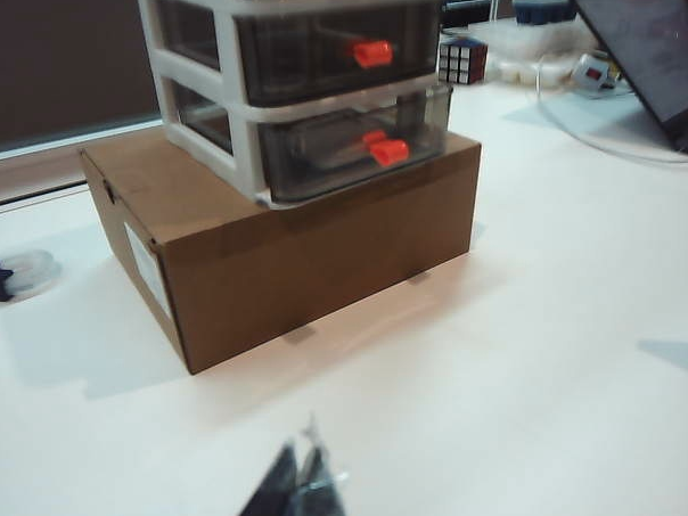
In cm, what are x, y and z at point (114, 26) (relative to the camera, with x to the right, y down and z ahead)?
(-26.8, -27.0, 61.3)

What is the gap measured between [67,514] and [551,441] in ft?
0.776

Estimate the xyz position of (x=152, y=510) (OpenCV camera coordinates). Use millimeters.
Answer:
(-88, 117, 240)

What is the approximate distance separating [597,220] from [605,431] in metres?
0.246

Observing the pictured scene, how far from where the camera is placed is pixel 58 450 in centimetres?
27.1

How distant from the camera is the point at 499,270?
0.399 metres

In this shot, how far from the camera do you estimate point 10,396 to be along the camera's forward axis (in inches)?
11.92

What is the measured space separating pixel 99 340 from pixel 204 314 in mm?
94

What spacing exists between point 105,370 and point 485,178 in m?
0.403

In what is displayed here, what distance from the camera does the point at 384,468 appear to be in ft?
0.835

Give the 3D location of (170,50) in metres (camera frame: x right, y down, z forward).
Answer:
(-0.115, -0.137, 0.347)

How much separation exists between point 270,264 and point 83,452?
0.138 m

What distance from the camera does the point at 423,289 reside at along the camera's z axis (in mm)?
380

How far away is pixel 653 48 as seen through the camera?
0.670 meters

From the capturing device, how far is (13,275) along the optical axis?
1.257 feet

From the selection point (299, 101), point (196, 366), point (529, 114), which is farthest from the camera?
point (529, 114)

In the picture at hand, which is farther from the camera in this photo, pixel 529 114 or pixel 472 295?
pixel 529 114

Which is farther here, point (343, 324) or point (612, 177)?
point (612, 177)

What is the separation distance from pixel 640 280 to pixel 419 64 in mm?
233

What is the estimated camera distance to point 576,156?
591 millimetres

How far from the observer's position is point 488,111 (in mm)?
744

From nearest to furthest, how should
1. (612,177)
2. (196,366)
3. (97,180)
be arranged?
(196,366), (97,180), (612,177)

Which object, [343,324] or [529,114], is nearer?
[343,324]
